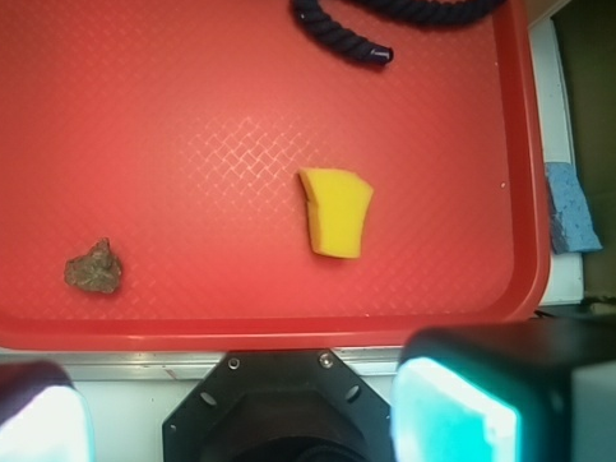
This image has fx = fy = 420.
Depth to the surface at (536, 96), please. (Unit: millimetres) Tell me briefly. The surface at (536, 96) sits 317 mm from the camera.
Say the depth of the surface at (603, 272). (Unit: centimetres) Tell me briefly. The estimated depth of the surface at (603, 272) from the camera is 31.6 cm.
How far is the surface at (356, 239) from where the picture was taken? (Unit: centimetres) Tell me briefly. Relative to the camera, the surface at (356, 239) sits at a depth of 26.3 cm.
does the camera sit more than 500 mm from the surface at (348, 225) no
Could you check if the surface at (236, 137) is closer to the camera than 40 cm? yes
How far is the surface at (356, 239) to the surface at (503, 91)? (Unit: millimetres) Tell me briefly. From the surface at (356, 239) to the surface at (503, 91) it is 166 mm.
